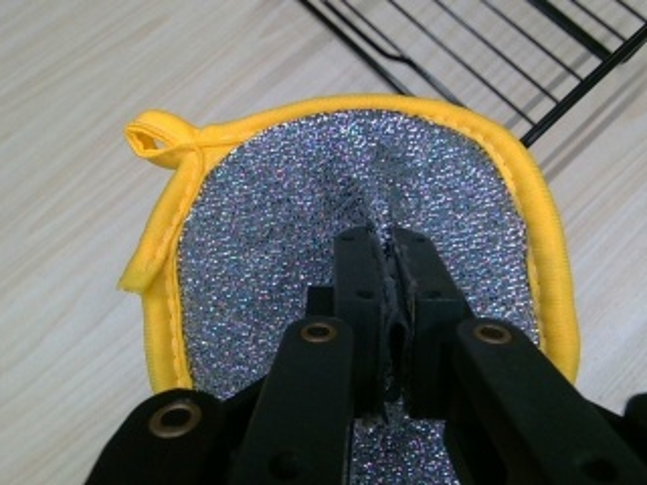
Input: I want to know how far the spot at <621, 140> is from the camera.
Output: 24.1 centimetres from the camera.
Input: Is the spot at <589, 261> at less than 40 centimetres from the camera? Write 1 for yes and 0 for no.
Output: 1
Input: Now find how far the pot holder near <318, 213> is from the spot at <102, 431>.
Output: Close to 17.9 centimetres.
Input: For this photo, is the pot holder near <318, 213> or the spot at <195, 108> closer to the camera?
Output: The nearer one is the pot holder near <318, 213>.
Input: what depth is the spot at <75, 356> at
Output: I'd estimate 23.9 centimetres.
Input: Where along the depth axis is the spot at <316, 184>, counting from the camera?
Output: Approximately 14.0 centimetres.
